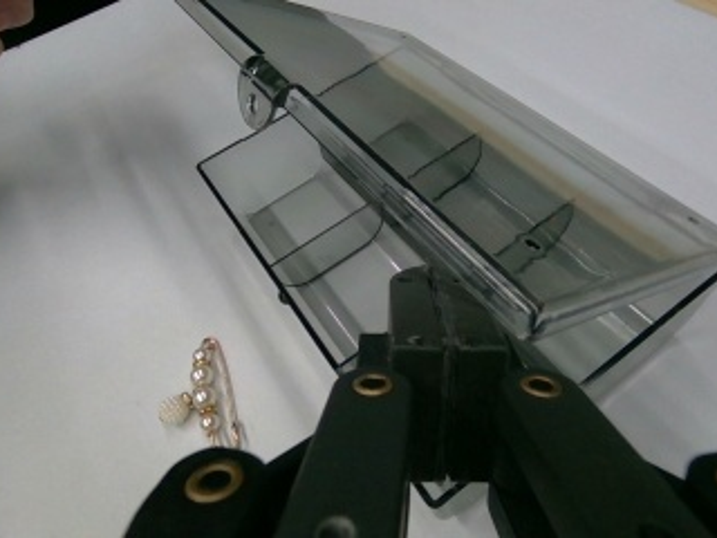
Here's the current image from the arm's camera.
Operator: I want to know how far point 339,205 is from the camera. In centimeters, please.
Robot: Point 339,205 sits about 25.8 cm away.
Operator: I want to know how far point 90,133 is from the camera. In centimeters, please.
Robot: Point 90,133 sits about 34.8 cm away.
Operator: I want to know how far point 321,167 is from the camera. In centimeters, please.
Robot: Point 321,167 sits about 27.0 cm away.
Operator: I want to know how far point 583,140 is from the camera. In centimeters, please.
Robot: Point 583,140 sits about 25.0 cm away.
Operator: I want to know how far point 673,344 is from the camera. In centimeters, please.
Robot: Point 673,344 sits about 18.4 cm away.
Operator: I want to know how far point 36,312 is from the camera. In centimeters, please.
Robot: Point 36,312 sits about 26.3 cm away.
